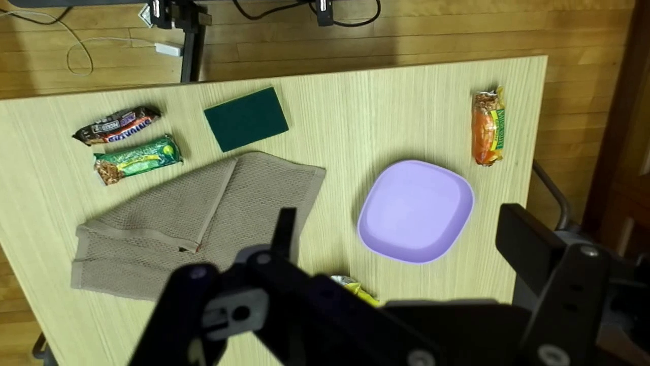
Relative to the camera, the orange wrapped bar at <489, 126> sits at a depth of 580 mm.
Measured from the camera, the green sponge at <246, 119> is 556 mm away.
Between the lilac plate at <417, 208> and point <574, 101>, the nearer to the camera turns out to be the lilac plate at <417, 208>.
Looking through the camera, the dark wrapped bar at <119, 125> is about 539 mm away.
